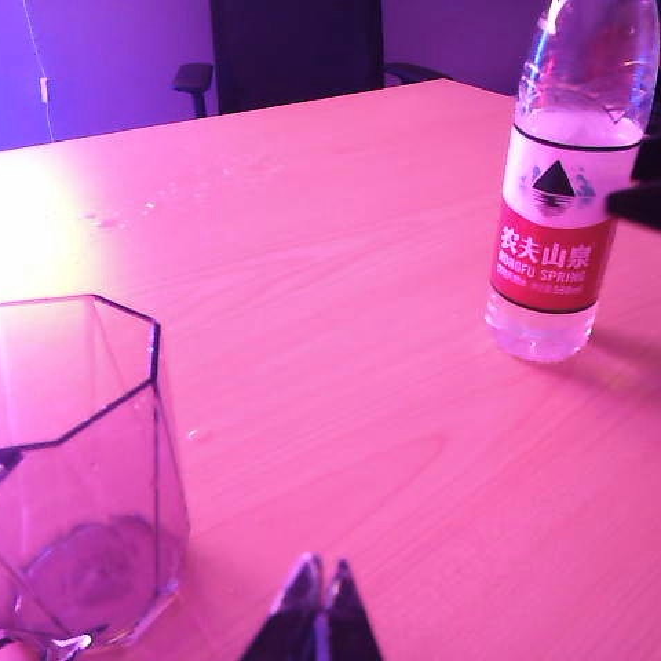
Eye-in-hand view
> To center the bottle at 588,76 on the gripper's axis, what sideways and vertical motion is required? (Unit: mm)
Right by 93 mm / up by 45 mm.
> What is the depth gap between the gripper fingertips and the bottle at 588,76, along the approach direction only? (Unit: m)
Approx. 0.225 m.
